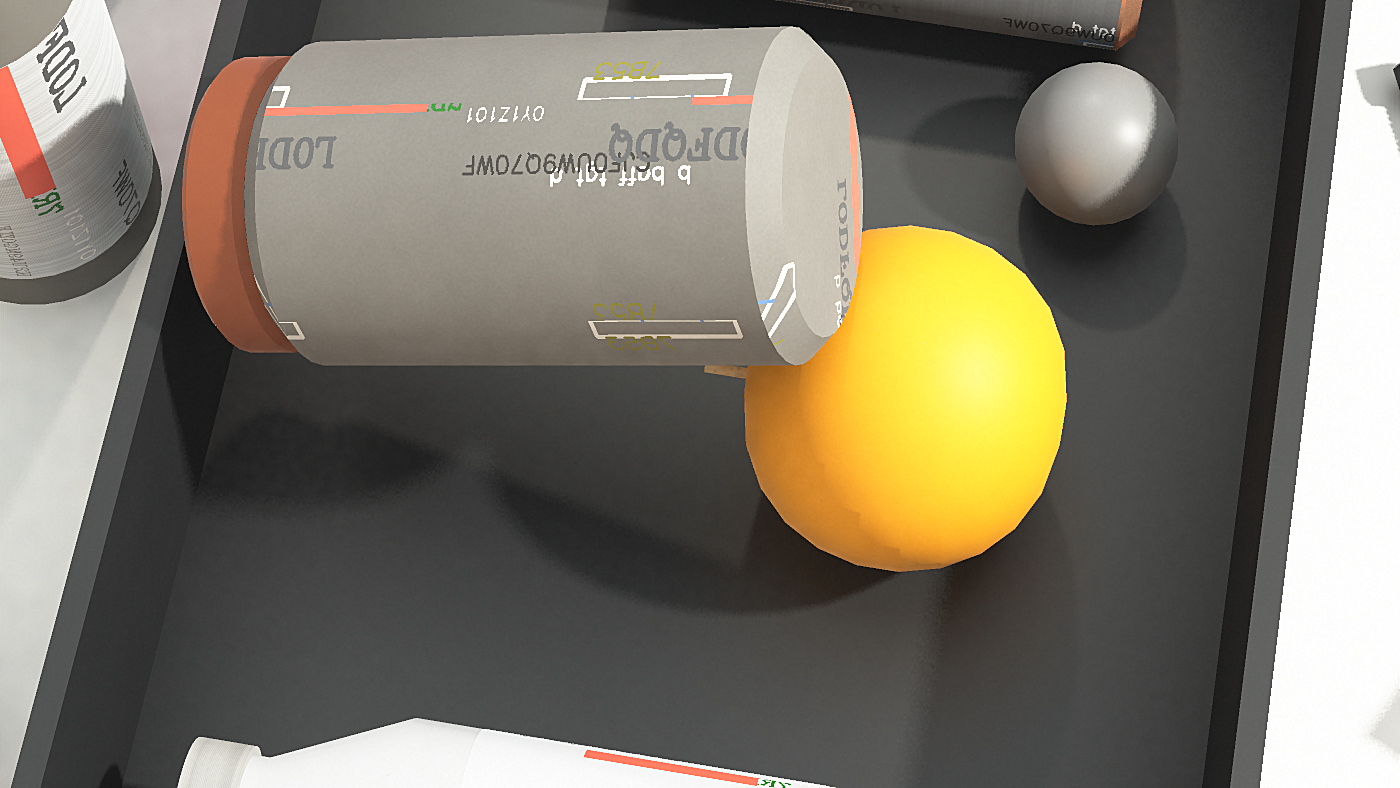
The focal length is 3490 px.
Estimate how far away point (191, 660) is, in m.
0.83
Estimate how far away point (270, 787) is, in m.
0.77
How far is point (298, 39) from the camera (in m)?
0.88
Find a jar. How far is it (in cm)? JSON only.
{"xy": [529, 199], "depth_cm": 73.4}
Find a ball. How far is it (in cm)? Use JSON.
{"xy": [1096, 143], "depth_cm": 83.7}
